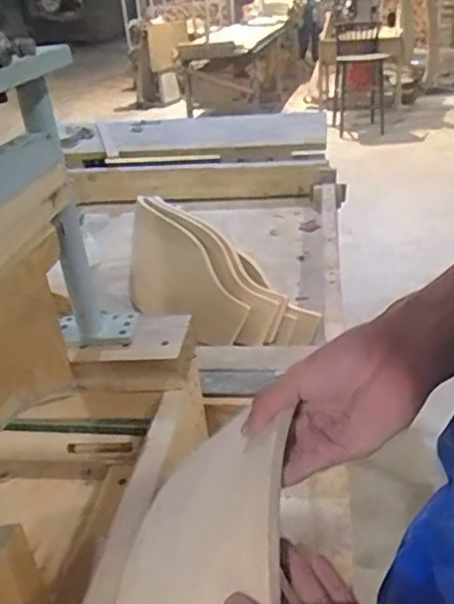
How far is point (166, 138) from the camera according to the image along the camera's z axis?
2070 millimetres

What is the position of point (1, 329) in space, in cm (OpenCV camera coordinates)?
(-17.2, 2.2, 47.4)

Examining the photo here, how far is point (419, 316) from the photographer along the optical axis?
0.386 meters

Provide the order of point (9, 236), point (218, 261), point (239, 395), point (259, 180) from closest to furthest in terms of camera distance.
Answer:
point (9, 236) < point (239, 395) < point (218, 261) < point (259, 180)

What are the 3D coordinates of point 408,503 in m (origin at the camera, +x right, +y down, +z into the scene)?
(0.206, 0.229, 0.677)

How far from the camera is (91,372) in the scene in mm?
701

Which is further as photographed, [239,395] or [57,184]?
[239,395]

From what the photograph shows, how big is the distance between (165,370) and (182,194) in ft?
3.607

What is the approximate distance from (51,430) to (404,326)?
521 millimetres

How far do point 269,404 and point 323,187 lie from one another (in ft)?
3.868

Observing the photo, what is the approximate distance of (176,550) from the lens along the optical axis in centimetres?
44.2

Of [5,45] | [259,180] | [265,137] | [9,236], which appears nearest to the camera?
[5,45]

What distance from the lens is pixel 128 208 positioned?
1.736 metres

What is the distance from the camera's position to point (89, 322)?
73.1 centimetres

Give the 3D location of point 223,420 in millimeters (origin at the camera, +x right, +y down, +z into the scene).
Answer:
(-5, 159, 817)

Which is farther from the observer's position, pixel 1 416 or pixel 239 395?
pixel 239 395

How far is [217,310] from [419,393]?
604 mm

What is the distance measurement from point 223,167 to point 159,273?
795 mm

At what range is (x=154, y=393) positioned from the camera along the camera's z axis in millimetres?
716

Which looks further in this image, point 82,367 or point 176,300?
point 176,300

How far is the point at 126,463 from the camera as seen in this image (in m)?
0.715

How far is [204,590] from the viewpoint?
38.8 centimetres

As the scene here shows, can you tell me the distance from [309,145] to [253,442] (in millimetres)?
1476
